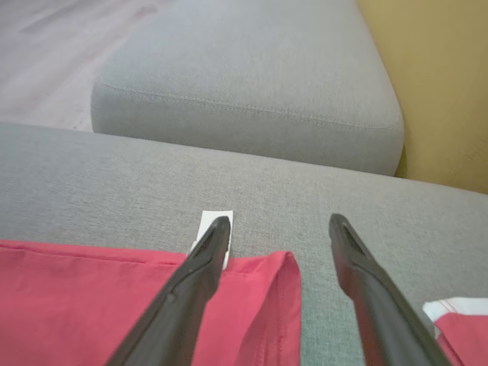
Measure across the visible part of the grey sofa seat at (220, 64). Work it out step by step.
Actual size: about 50.2 cm
Edge pixels: (117, 50), (393, 90)
Apparent size = sqrt((393 - 117)^2 + (90 - 50)^2) = 279 px
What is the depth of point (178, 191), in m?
0.223
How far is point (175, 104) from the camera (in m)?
0.386
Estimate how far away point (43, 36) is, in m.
1.132
